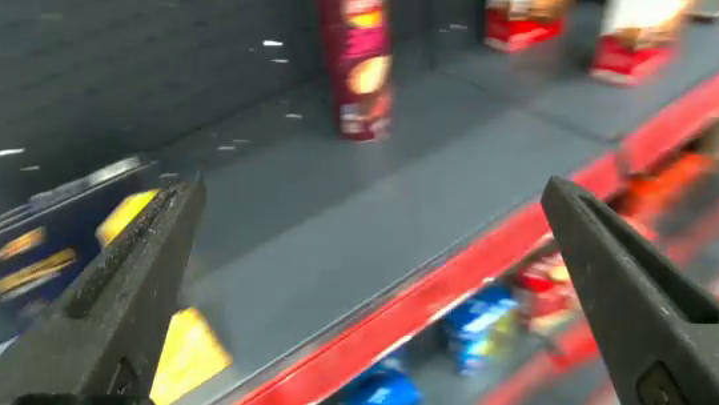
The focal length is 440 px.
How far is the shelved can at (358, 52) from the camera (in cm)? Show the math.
Physical size ~ 6.8 cm
Edge pixels: (325, 55), (389, 50)
Size in the image = sqrt((389 - 325)**2 + (55 - 50)**2) = 64 px
Depth = focal length * physical size / size in the image = 440 * 6.8 / 64 = 46.8 cm
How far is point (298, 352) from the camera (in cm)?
33.7
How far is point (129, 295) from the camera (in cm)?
8.2
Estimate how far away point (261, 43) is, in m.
0.48
